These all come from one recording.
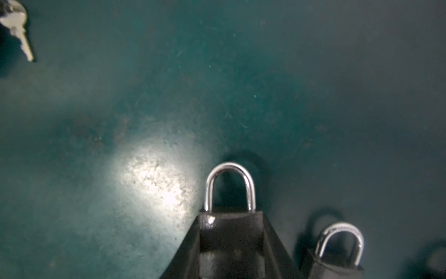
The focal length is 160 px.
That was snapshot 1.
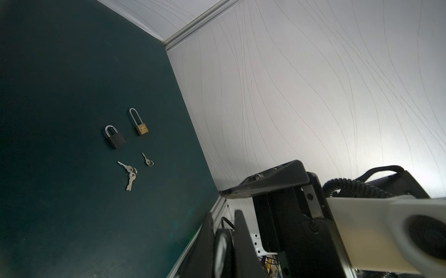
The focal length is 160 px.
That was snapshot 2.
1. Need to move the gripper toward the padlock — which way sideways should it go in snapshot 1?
right
